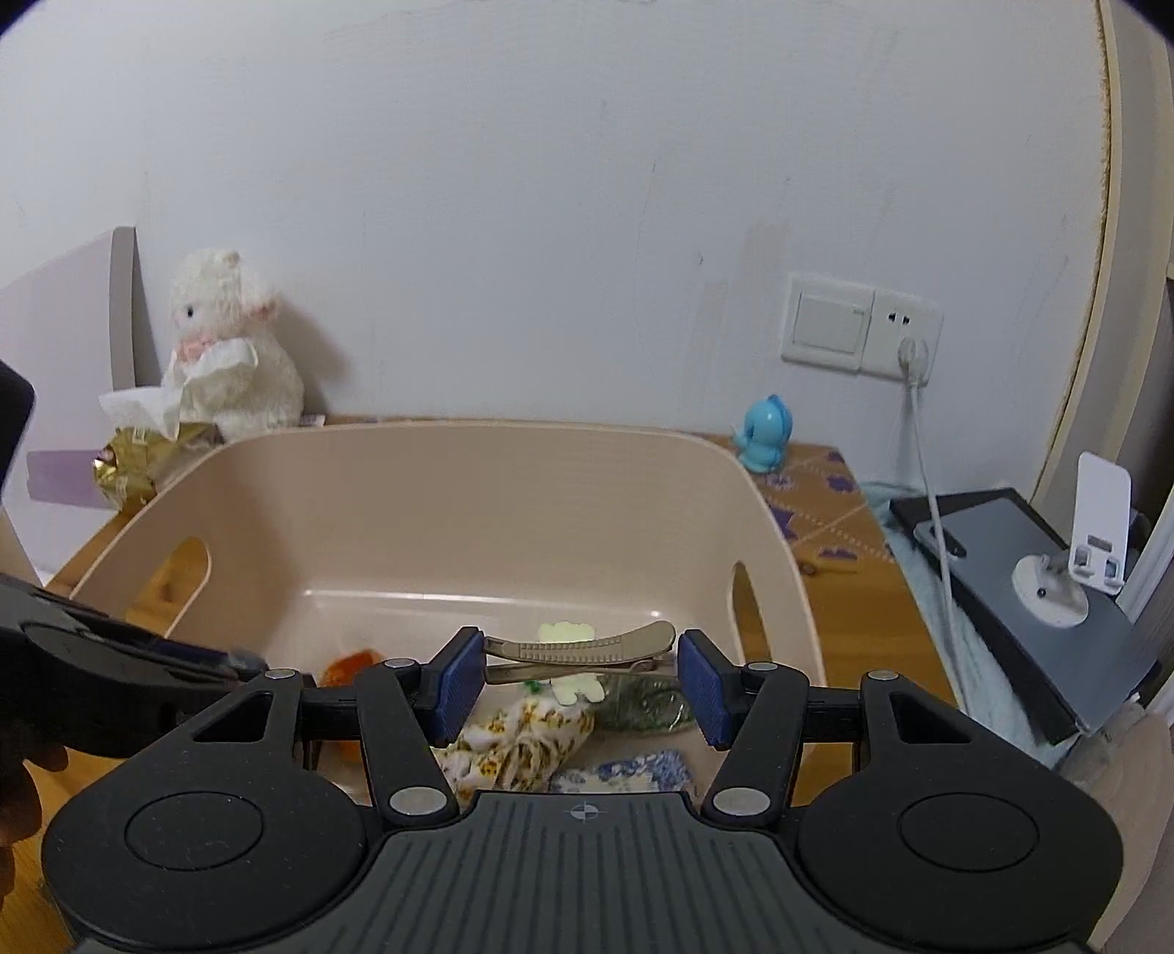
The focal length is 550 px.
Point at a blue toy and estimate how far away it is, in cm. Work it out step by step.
Position in the image: (767, 434)
Edge pixels: (740, 427), (789, 440)
Apparent span = √((789 − 740)² + (440 − 427)²) = 51 px
Real span ≈ 4.6 cm
Depth = focal length × real span ÷ apparent span = 550 × 4.6 ÷ 51 = 49.6 cm
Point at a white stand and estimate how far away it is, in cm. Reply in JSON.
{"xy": [1028, 587], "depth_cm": 39.2}
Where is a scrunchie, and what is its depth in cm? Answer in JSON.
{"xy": [521, 742], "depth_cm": 21.7}
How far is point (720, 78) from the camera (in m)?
0.363
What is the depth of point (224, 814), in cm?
4.7
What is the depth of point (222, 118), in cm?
39.1
